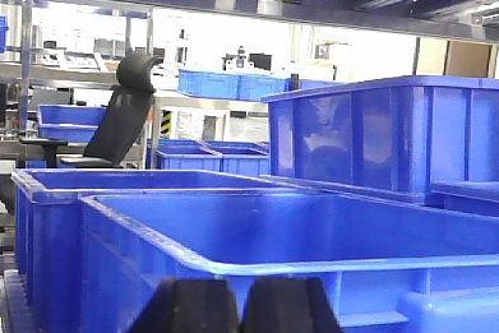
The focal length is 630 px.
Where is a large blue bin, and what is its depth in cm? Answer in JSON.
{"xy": [403, 134], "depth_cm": 84.6}
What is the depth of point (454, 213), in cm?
57.8
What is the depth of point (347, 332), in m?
0.302
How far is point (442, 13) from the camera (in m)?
1.312
